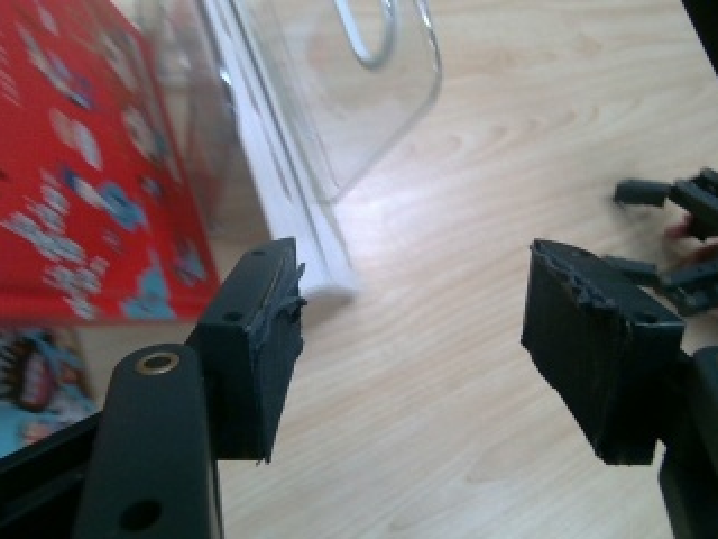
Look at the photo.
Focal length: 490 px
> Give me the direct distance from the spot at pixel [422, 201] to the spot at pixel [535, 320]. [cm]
25.6 centimeters
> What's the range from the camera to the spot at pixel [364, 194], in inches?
13.1 inches
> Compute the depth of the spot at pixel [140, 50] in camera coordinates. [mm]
291 millimeters
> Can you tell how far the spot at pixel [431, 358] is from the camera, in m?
0.322 meters
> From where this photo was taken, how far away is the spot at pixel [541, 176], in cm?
40.0 centimeters
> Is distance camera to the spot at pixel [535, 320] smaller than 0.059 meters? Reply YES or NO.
NO
